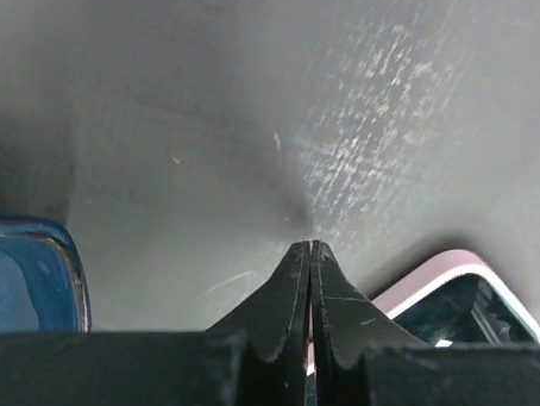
Estimate depth: the spot at (64, 200). [mm]
Answer:
~138 millimeters
camera to the spot at (125, 122) distance pls
[mm]
Answer:
~127 millimeters
How far into the scene is the spot at (121, 97), counting from the camera (mm)?
Answer:
~123 millimeters
